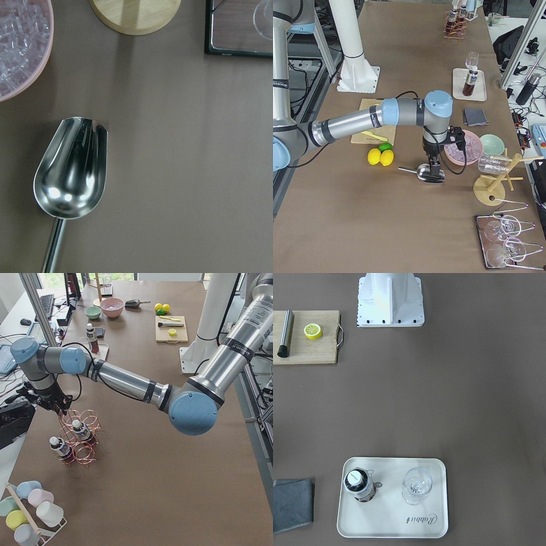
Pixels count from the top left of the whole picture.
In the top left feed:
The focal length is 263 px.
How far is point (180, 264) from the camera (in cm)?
42.8
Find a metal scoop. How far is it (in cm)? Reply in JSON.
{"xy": [73, 170], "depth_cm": 38.1}
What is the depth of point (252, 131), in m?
0.445
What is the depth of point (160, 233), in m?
0.424
